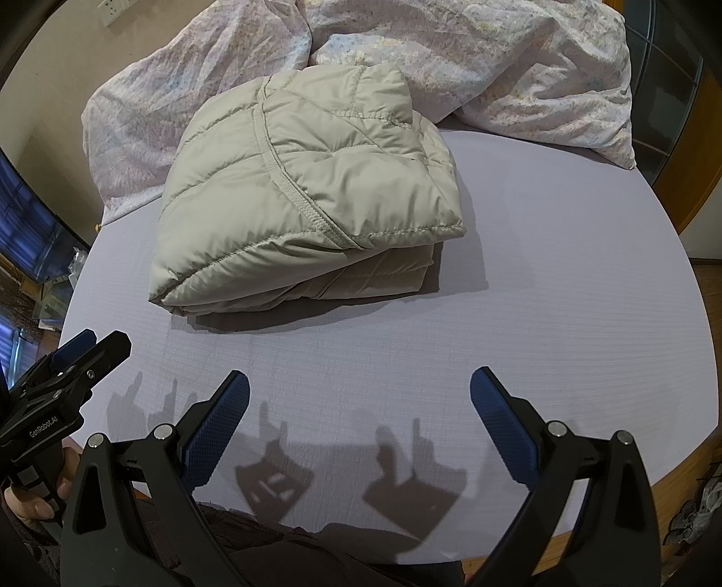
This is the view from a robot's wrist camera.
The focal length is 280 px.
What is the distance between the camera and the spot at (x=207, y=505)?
roughly 176 mm
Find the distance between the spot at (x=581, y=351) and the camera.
roughly 197 mm
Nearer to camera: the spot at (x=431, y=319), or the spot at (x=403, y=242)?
the spot at (x=403, y=242)
